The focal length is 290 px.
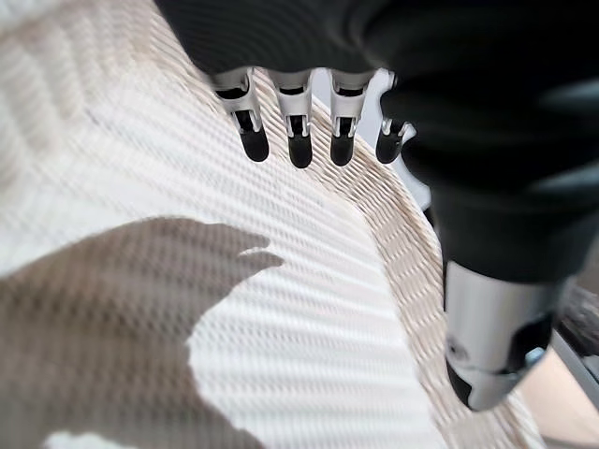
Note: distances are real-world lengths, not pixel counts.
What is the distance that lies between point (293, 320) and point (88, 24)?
209 mm

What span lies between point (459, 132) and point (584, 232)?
28 mm

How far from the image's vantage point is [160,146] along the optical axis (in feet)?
0.647

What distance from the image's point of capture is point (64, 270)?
128 mm

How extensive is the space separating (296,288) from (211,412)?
0.096m

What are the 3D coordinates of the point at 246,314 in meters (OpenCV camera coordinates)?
(-0.036, 0.044, 0.175)

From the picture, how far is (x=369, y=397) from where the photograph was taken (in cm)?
20.5

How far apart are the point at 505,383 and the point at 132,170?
19.9cm

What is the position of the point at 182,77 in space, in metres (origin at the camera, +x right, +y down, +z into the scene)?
(-0.100, -0.132, 0.237)

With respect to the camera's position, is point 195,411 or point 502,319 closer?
point 502,319

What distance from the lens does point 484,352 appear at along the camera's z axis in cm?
7.2

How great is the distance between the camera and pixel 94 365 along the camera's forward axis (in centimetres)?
11.8

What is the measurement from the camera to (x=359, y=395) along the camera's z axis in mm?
200

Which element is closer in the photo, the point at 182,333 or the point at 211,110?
the point at 182,333

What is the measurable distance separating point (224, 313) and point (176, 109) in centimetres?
16.2

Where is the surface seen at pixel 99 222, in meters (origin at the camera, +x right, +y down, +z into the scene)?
(-0.103, -0.010, 0.147)

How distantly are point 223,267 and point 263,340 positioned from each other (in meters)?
0.051

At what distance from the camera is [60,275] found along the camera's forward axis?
126 mm

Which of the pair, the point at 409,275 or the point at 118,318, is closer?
the point at 118,318

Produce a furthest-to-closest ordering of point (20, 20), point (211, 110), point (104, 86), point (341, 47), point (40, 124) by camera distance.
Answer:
point (211, 110) → point (104, 86) → point (40, 124) → point (20, 20) → point (341, 47)

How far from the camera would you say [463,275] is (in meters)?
0.065

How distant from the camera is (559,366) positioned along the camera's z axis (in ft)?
1.207

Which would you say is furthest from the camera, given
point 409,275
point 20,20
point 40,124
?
point 409,275
